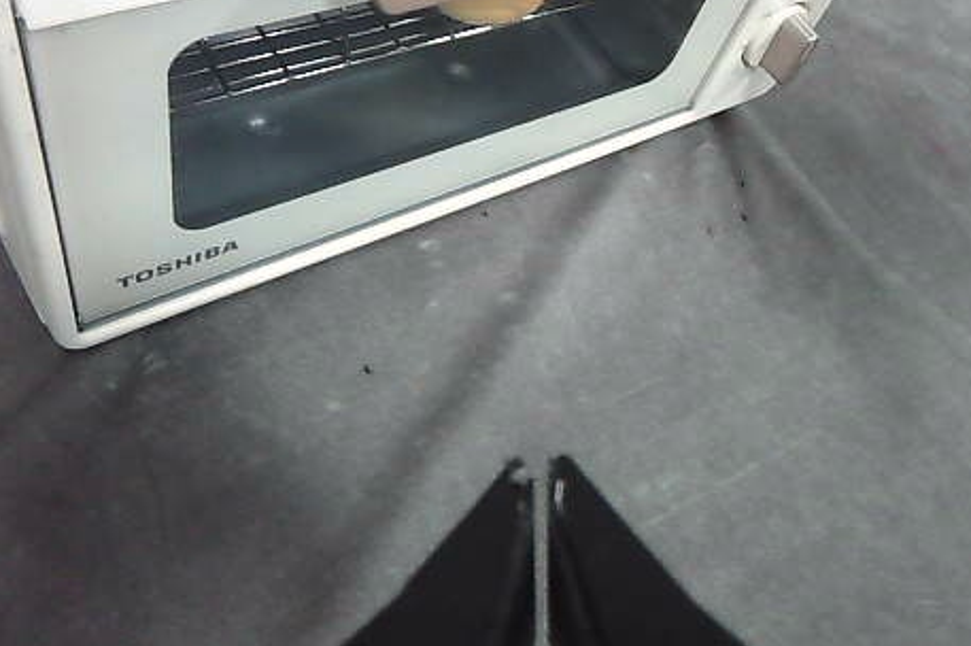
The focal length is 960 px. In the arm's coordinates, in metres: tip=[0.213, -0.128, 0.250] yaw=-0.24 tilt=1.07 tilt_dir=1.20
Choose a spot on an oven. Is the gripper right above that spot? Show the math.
Oven: at (100, 173)
Going straight down, the gripper lands: below the image
Offset right in the image ≈ -0.104 m
Offset up in the image ≈ 0.131 m
Image right, in the arm's axes = (cos(yaw), sin(yaw)) = (cos(-0.24), sin(-0.24)) = (0.971, -0.238)
Image up, in the arm's axes = (-sin(yaw), cos(yaw)) = (0.238, 0.971)
Move = offset right × image right + offset up × image up = -0.104 × (0.971, -0.238) + 0.131 × (0.238, 0.971) = (-0.070, 0.152) m
Target = tip + move = (0.213, -0.128) + (-0.070, 0.152) = (0.143, 0.024) m
Length of the move = √((-0.070)² + 0.152²) = 0.167 m
Lined up (within 0.02 m)? 0.167 ≥ 0.02, so no
